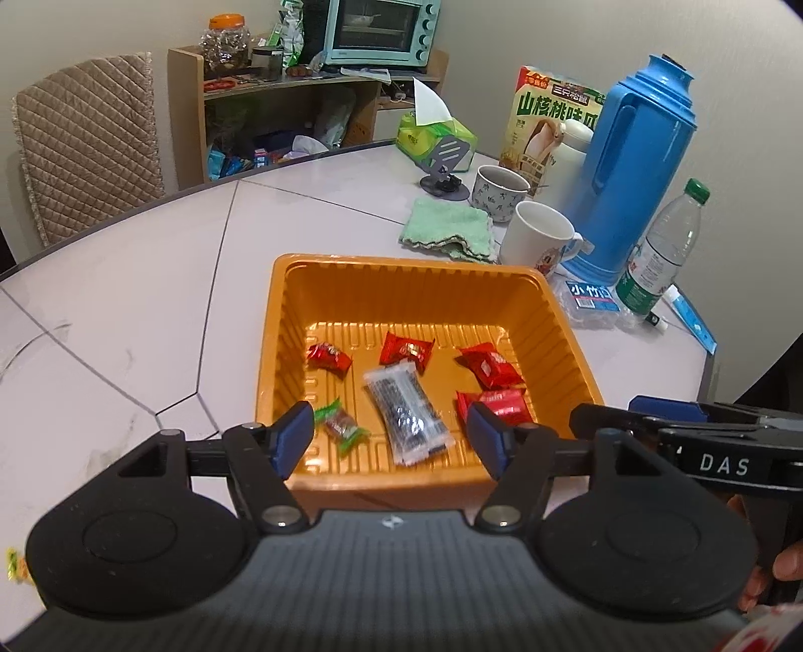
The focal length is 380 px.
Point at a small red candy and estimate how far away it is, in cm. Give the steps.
Position in the image: (324, 354)
Opposite edges: (310, 348), (348, 367)
Size in pixels = √((348 - 310)² + (367 - 348)²) = 42 px
True size ≈ 3.9 cm
Distance = focal length × true size / size in pixels = 380 × 3.9 / 42 = 35.3 cm
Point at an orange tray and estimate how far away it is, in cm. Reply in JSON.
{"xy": [344, 302], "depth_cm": 35.9}
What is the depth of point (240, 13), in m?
0.852
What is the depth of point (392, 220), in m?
0.521
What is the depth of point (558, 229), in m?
0.450
